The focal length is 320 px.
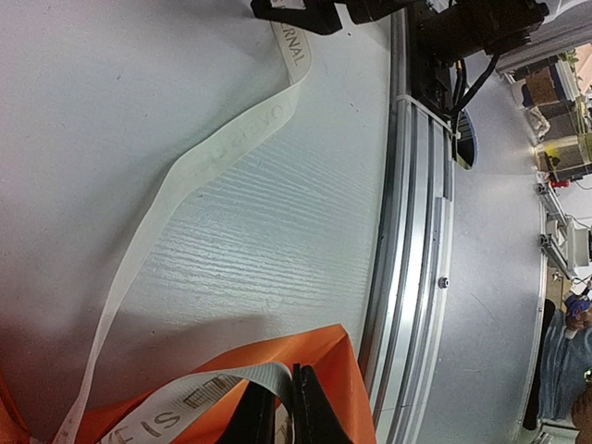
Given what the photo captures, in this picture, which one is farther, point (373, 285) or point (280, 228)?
point (373, 285)

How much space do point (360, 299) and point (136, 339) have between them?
0.164 metres

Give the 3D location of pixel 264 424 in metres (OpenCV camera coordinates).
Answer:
(-0.006, 0.050, 0.064)

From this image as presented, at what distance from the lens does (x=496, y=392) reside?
35.2cm

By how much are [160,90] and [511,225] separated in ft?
1.627

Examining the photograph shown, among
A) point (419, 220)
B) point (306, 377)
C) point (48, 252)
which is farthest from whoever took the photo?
point (419, 220)

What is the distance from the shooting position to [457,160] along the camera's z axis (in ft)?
1.060

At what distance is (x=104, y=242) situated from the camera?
0.147 m

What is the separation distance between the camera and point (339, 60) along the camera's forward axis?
25.5cm

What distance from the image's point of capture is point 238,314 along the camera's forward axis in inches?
7.20

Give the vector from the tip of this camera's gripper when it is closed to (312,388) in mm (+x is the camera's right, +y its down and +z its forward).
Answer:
(6, -6, -18)

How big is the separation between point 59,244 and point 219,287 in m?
0.094

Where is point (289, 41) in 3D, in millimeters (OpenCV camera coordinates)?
(2, -141, 227)

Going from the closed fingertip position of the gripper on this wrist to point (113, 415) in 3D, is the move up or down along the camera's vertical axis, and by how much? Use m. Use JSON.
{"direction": "down", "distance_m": 0.038}

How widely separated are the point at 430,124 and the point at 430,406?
294mm

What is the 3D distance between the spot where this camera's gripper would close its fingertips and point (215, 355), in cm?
9.4

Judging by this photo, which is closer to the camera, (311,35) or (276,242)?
(276,242)

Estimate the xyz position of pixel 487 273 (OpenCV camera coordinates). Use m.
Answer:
(0.252, 0.072, 0.340)

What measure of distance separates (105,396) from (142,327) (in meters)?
0.047

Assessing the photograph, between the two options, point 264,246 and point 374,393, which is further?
point 374,393

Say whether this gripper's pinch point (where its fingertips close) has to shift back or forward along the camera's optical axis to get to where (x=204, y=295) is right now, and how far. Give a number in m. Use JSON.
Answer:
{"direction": "forward", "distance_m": 0.080}

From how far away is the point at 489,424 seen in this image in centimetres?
34.3

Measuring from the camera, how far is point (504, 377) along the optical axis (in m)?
0.370

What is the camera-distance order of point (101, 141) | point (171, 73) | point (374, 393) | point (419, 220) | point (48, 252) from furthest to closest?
1. point (419, 220)
2. point (374, 393)
3. point (171, 73)
4. point (101, 141)
5. point (48, 252)

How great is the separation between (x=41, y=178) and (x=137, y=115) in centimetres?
6.6

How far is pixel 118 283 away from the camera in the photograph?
0.149 meters

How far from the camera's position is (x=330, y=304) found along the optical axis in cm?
22.0
